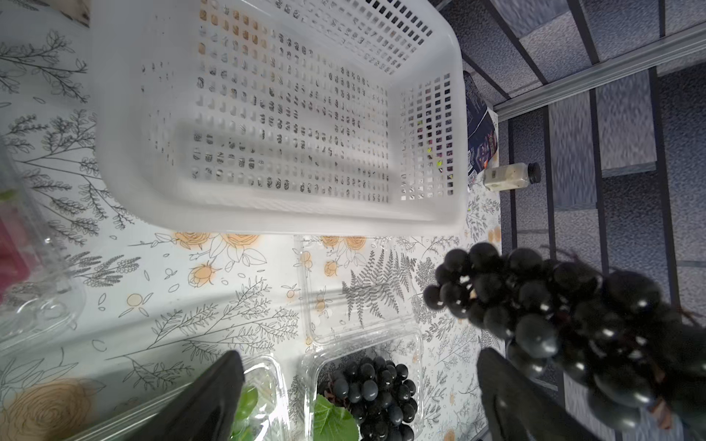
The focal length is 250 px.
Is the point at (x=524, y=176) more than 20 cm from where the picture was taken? Yes
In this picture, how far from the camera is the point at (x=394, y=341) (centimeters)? 35.1 cm
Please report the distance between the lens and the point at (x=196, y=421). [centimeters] 7.0 cm
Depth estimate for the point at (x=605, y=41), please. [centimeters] 39.5 cm
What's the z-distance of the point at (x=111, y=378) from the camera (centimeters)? 18.0 cm
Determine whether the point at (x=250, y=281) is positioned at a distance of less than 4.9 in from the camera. No
